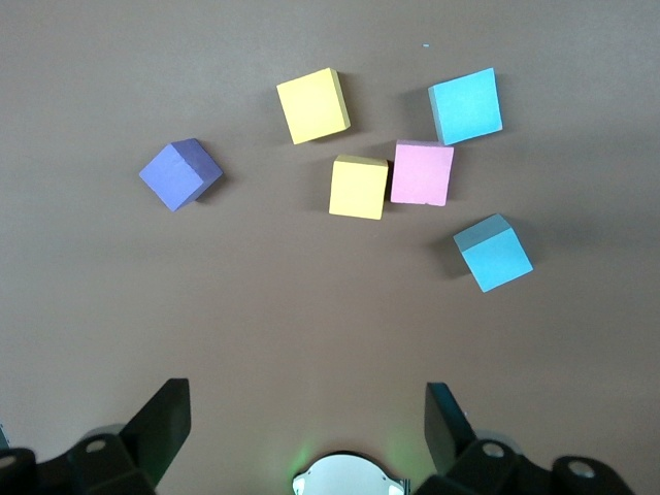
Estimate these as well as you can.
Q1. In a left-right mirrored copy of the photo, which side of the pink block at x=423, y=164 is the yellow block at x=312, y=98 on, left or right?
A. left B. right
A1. B.

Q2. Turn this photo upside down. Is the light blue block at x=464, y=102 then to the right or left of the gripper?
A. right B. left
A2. B.

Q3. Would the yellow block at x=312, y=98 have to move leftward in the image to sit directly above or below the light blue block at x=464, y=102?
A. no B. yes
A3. A.

